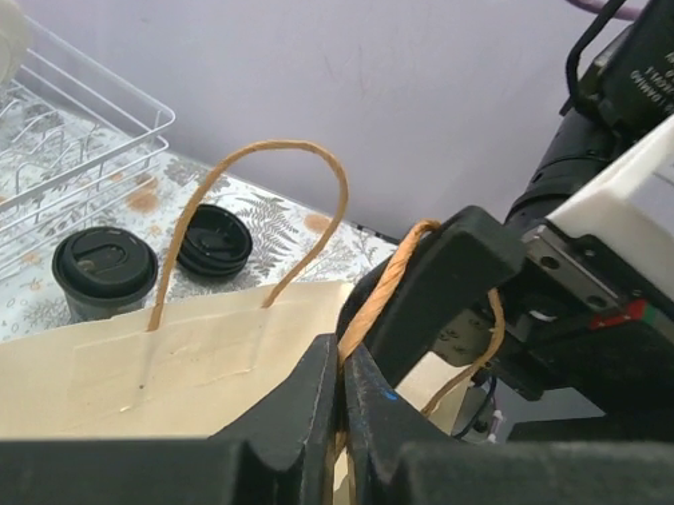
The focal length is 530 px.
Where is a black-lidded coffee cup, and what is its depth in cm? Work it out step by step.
Pixel: (104, 267)
Opposite edges: (60, 284), (155, 256)
Size in pixels = sqrt((155 - 60)^2 + (284 - 256)^2) = 99 px
True size: about 8.4 cm
Distance from the camera = focal length * true size / size in pixels = 530 * 8.4 / 99 = 45.0 cm
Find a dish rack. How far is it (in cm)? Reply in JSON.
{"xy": [27, 164], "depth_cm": 65.1}
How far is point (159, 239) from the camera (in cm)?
64.3
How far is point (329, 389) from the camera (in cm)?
10.3
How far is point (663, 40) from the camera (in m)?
0.170
